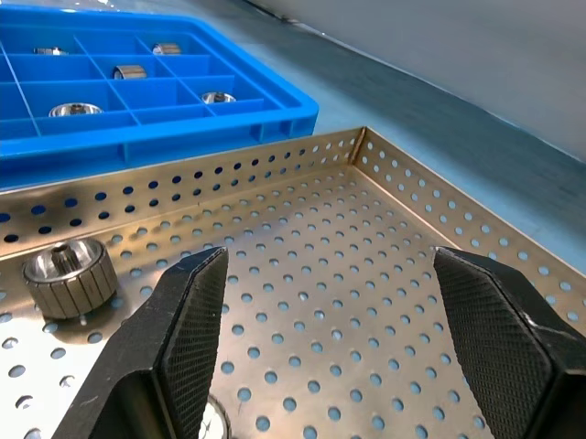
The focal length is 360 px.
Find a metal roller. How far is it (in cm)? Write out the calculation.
Pixel: (70, 278)
Opposite edges: (56, 244), (87, 312)
Apparent size = √((87 − 56)² + (312 − 244)²) = 75 px
Physical size ≈ 3.4 cm
Depth = focal length × physical size / apparent size = 360 × 3.4 / 75 = 16.3 cm
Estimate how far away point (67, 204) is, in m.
0.189
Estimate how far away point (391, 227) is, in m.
0.283
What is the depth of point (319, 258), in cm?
23.7
